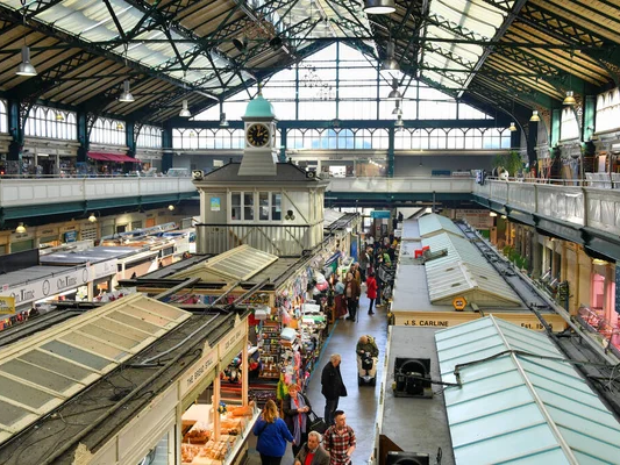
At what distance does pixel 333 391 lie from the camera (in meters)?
12.1

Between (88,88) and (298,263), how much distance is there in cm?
2586

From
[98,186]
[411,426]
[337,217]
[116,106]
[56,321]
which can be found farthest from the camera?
[116,106]

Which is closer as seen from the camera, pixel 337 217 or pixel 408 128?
pixel 337 217

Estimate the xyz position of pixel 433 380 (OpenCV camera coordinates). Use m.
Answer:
(1.19, 1.42, 6.70)

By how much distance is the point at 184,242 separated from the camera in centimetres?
2350

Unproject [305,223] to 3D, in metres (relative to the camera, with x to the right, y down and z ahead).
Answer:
(-0.12, -0.24, 18.87)

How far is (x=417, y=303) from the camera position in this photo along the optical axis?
10.7 meters

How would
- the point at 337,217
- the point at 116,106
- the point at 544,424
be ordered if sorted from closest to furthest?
the point at 544,424 < the point at 337,217 < the point at 116,106

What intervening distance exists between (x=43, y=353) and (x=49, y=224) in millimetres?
26863

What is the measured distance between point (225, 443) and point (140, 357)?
8.19 ft

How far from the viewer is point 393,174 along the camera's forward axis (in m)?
52.3

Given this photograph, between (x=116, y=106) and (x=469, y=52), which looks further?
(x=116, y=106)

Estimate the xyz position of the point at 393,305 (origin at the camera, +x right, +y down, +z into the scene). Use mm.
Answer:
(1260, 1093, 10492)

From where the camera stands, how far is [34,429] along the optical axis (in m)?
5.06

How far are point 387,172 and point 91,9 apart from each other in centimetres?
2839

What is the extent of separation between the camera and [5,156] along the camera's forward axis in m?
32.9

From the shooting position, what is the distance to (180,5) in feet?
95.9

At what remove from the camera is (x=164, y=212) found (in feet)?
154

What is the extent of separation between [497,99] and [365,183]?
11830mm

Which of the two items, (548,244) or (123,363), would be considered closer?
(123,363)

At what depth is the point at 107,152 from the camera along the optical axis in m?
44.2

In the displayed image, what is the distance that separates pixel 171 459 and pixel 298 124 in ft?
154
